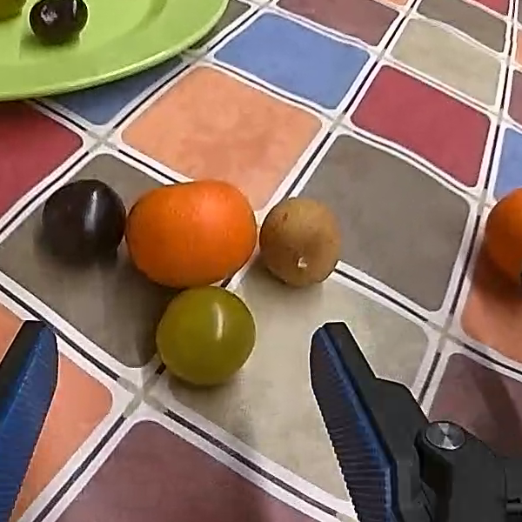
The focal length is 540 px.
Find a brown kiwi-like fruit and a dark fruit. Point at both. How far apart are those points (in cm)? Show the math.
Brown kiwi-like fruit: pixel (298, 238), depth ≈ 16.1 cm
Dark fruit: pixel (85, 215), depth ≈ 16.7 cm
Difference across the image ≈ 6.7 cm
Depth difference = 16.7 − 16.1 = 0.6 cm
Total distance = √(difference across the image² + depth difference²) = √(6.7² + 0.6²) = 6.7 cm
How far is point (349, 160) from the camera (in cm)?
21.8
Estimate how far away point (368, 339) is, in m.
0.164
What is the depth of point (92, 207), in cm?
16.8
